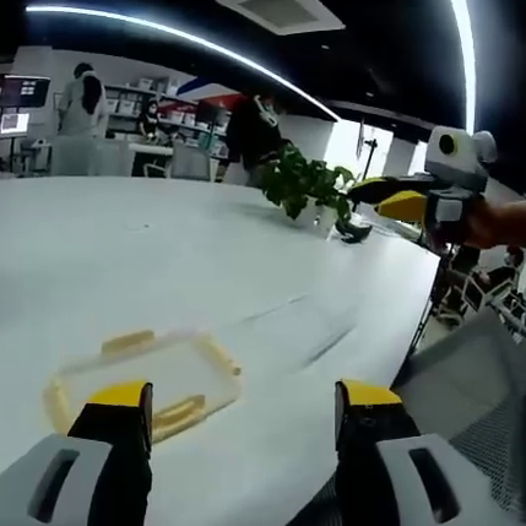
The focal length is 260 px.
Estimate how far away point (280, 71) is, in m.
4.324
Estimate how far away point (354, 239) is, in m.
1.027
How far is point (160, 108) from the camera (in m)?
4.496
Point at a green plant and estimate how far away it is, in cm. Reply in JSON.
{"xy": [292, 179], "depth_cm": 87.0}
